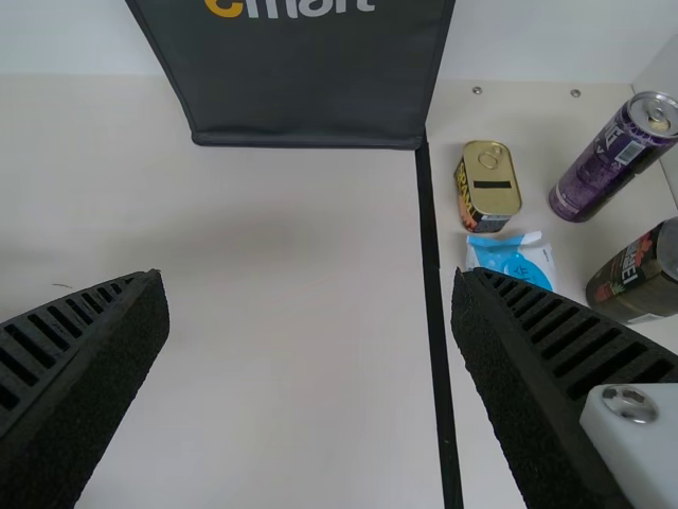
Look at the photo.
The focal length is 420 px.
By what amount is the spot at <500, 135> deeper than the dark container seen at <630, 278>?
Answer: approx. 17.3 centimeters
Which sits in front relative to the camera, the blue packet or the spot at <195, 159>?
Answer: the blue packet
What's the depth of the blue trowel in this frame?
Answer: no blue trowel in this image
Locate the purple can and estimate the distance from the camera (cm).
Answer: <605, 164>, 41.2 centimeters
